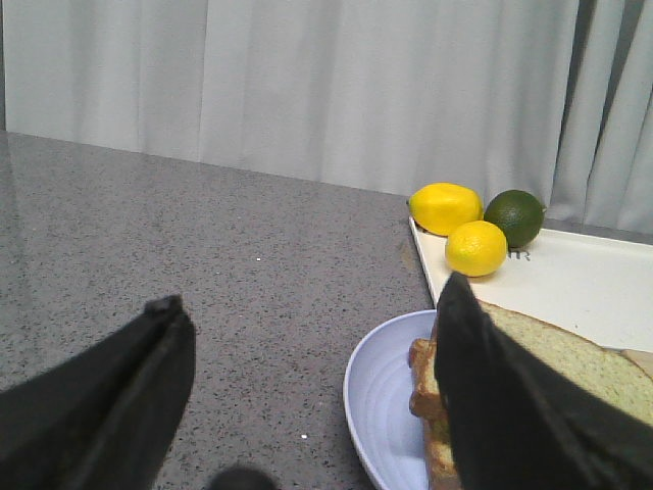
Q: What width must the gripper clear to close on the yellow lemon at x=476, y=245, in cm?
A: 6.1 centimetres
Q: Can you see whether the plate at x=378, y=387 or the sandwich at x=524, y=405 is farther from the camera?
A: the plate
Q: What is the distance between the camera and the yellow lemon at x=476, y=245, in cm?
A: 50.1 centimetres
